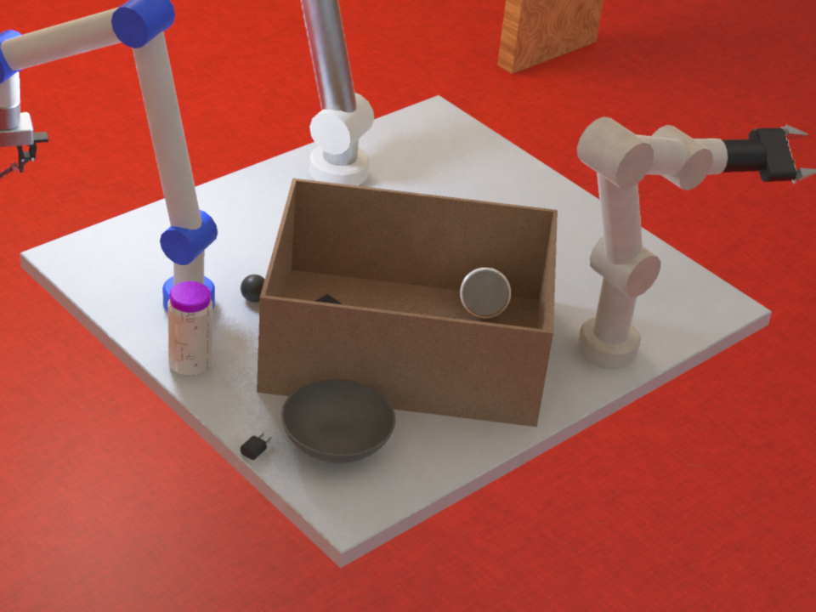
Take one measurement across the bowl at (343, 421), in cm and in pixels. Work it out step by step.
Physical size ≈ 15.3 cm
Endpoints: (282, 421), (394, 421)
Size in pixels = 394 - 282 = 112 px
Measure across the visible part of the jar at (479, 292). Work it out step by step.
Physical size ≈ 7.2 cm
Endpoints: (460, 292), (510, 292)
Size in pixels = 510 - 460 = 50 px
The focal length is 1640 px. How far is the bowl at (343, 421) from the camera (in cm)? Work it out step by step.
Distance = focal length * physical size / size in pixels = 1640 * 15.3 / 112 = 224.0 cm
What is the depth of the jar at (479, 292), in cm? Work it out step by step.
Distance = focal length * physical size / size in pixels = 1640 * 7.2 / 50 = 236.2 cm
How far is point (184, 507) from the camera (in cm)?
317.9
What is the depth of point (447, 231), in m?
2.482
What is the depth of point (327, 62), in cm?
263.6
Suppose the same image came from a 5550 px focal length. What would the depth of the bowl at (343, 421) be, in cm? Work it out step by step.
Distance = focal length * physical size / size in pixels = 5550 * 15.3 / 112 = 758.2 cm
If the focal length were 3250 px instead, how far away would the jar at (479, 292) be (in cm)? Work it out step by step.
Distance = focal length * physical size / size in pixels = 3250 * 7.2 / 50 = 468.0 cm
